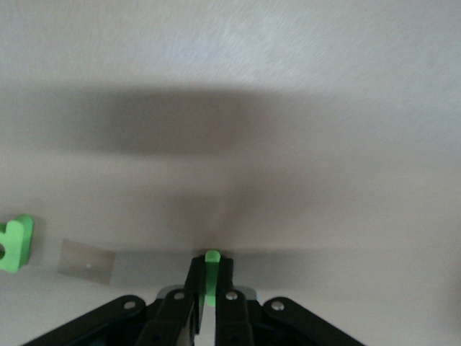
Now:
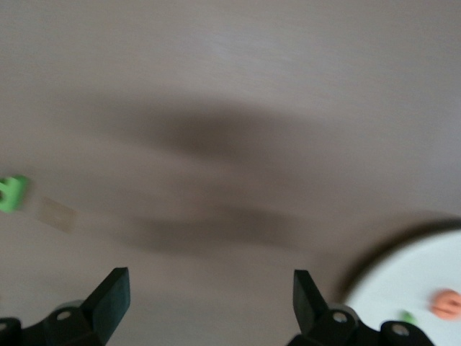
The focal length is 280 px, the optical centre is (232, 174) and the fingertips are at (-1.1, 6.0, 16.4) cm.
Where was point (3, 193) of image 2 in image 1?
[1, 245]
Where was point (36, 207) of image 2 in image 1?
[55, 255]
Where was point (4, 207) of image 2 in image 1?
[5, 264]
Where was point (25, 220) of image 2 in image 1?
[45, 277]
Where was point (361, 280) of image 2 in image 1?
out of view
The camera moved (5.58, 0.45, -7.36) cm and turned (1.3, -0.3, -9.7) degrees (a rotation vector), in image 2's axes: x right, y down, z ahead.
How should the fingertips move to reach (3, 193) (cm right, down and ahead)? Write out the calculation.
Same point in image 1: (1, 245)
Lens distortion: small
Corrected for the turn = (1, 245) rotated by (-1.3, 0.3, 9.7) degrees = (-7, 212)
Shift in y = 212 - 193 = 19 px
Pixels from centre = 212 - 174 = 38 px
Depth = (focal length * move down - pixels from centre * move ahead) / shift = (280 * 0.45 - 38 * (-7.36)) / 19 = (126 - (-279.68)) / 19 = 405.68 / 19 = 21.4 cm
Right of the camera: about -17.7 cm
Down from the camera: about 1.5 cm
Offset = (right, down, depth) - fingertips = (-17.7, 1.5, 21.4) - (-1.1, 6.0, 16.4) = (-16.6, -4.5, 5.0) cm
Would the fingertips close on that exact spot? no
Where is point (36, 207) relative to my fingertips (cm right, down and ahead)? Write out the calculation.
Same point in image 1: (55, 255)
Lens distortion: small
Corrected for the turn = (55, 255) rotated by (-1.3, 0.3, 9.7) degrees = (44, 231)
Shift in y = 231 - 207 = 24 px
Pixels from centre = 231 - 174 = 57 px
Depth = (focal length * move down - pixels from centre * move ahead) / shift = (280 * 0.45 - 57 * (-7.36)) / 24 = (126 - (-419.52)) / 24 = 545.52 / 24 = 22.7 cm
Right of the camera: about -16.1 cm
Down from the camera: about 2.7 cm
Offset = (right, down, depth) - fingertips = (-16.1, 2.7, 22.7) - (-1.1, 6.0, 16.4) = (-15.0, -3.3, 6.3) cm
Would the fingertips close on that exact spot? no
